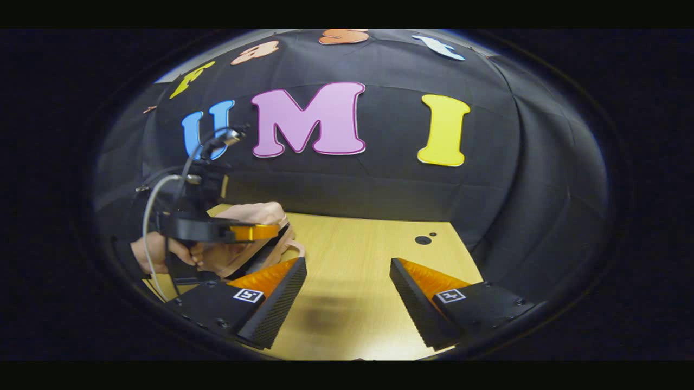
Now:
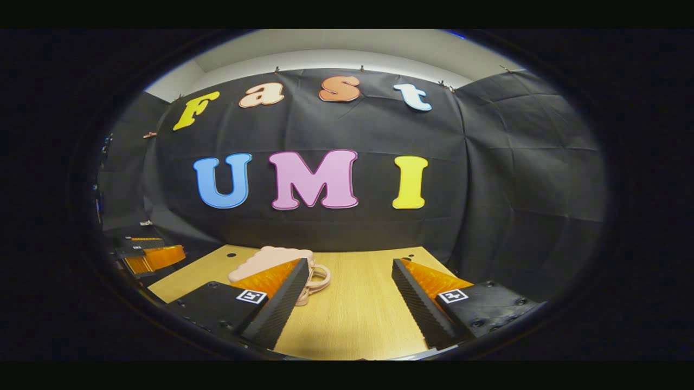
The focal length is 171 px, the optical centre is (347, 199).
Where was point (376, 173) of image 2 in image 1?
[394, 111]
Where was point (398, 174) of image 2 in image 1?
[427, 115]
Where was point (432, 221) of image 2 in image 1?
[470, 189]
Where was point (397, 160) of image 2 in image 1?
[425, 98]
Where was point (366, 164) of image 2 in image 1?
[379, 100]
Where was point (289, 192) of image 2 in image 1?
[273, 134]
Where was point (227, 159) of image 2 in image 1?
[211, 109]
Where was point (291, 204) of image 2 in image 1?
[275, 150]
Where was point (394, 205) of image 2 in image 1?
[421, 157]
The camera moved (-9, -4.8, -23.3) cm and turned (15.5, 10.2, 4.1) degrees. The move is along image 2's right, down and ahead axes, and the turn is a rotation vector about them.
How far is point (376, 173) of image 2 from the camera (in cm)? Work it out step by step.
Match in image 1: (394, 111)
Lens distortion: too large to triangulate
Depth ~ 75.1 cm
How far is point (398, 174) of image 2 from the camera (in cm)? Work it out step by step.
Match in image 1: (427, 115)
Lens distortion: too large to triangulate
Depth ~ 76.5 cm
